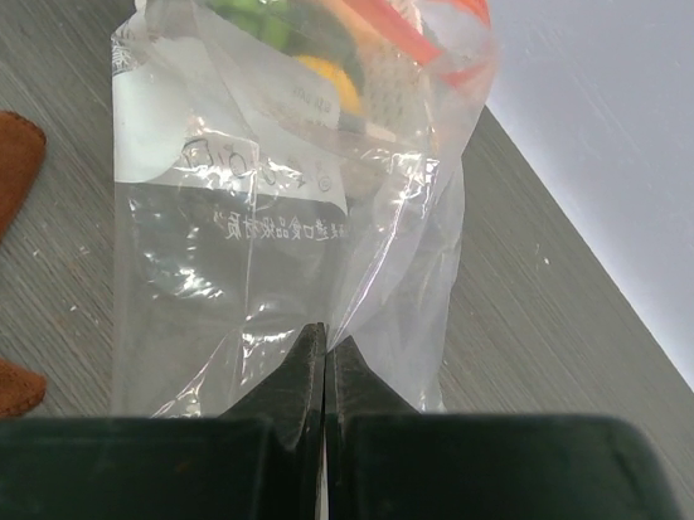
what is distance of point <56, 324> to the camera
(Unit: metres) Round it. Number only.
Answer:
0.24
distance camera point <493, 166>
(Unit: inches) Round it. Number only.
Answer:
22
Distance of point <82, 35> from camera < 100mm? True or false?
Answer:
False
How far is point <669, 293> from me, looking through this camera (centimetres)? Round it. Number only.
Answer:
62
